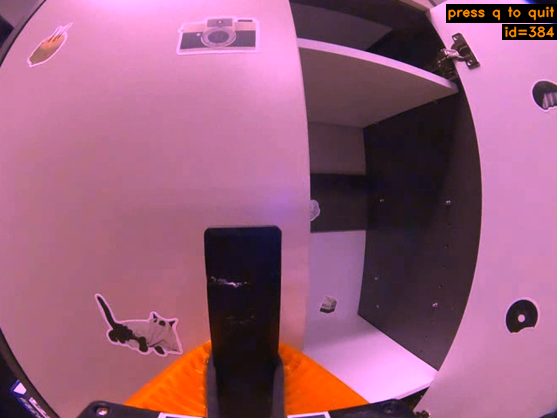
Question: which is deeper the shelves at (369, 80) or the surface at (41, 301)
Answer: the shelves at (369, 80)

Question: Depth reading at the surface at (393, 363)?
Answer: 30.8cm

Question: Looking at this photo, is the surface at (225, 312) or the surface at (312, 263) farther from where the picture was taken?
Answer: the surface at (312, 263)

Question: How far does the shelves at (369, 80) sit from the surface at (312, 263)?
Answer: 35.4cm

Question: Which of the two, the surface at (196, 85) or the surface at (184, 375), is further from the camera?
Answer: the surface at (196, 85)

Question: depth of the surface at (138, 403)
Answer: 6.2cm

